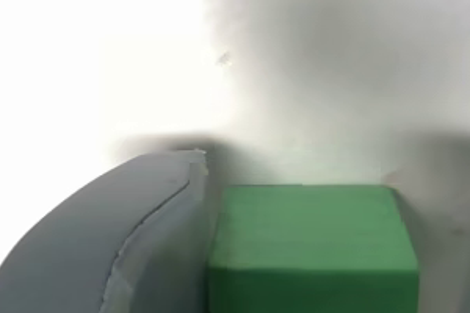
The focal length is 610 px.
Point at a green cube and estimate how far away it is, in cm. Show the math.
Position in the image: (310, 291)
Endpoints: (209, 291), (417, 291)
Apparent size = 417 - 209 = 208 px
Physical size ≈ 4.0 cm
Depth = focal length × physical size / apparent size = 610 × 4.0 / 208 = 11.7 cm
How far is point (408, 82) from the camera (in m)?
0.14
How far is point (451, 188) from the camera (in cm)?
14.6
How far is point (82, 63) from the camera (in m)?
0.14
